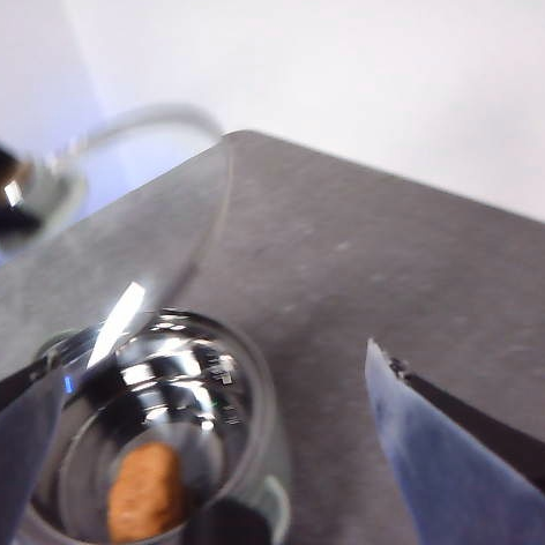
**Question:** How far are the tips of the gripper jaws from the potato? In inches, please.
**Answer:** 12.9

